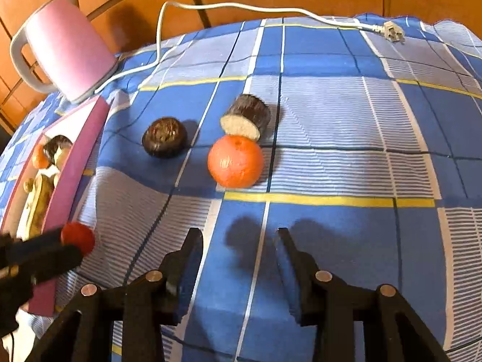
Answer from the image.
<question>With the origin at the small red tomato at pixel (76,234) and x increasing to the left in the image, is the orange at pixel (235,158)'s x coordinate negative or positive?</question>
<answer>negative</answer>
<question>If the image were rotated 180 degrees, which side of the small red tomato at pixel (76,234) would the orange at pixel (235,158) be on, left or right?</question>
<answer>left</answer>
